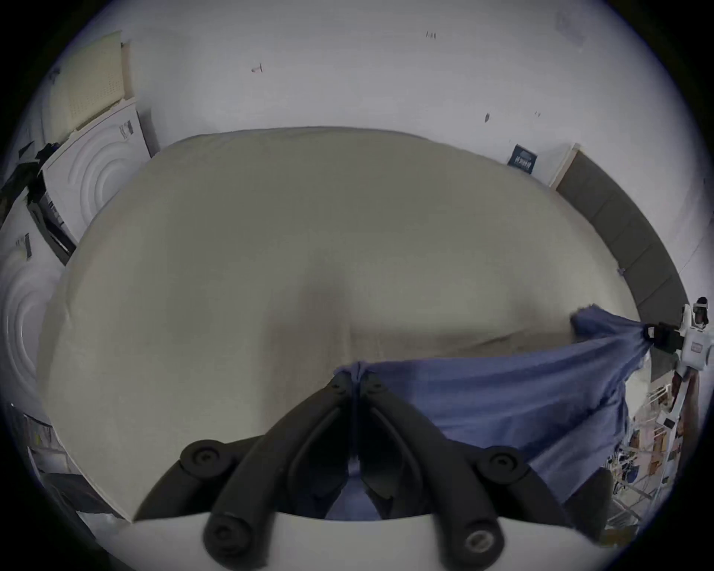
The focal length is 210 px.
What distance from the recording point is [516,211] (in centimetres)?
45.3

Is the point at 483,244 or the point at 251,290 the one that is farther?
the point at 483,244

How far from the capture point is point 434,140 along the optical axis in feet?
2.412

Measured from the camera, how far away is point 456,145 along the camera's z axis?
743mm

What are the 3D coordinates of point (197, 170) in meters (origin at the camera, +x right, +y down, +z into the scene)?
(-0.438, -0.318, 0.411)

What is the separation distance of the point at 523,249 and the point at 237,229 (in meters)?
0.545

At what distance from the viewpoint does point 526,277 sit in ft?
1.022

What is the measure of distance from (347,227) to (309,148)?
36.8cm

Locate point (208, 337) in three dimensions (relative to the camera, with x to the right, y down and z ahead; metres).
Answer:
(-0.172, 0.059, 0.199)

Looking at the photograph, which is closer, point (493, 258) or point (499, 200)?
point (493, 258)

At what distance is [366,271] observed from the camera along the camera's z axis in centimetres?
27.4

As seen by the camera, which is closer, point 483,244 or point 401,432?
point 401,432

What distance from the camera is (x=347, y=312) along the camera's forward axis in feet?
0.781

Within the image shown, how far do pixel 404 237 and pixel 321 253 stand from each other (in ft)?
0.433

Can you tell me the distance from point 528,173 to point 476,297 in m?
1.122

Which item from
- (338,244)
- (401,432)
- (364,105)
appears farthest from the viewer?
(364,105)

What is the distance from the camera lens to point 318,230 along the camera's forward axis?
30.7cm

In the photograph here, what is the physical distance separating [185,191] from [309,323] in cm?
45.4

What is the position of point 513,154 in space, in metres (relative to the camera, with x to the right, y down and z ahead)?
(0.784, -0.661, 0.729)

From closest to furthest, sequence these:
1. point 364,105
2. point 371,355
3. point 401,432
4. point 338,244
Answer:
point 401,432 → point 371,355 → point 338,244 → point 364,105

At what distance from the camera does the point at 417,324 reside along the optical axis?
239 mm

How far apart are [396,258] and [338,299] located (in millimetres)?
106

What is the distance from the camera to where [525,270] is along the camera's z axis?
32.1 cm
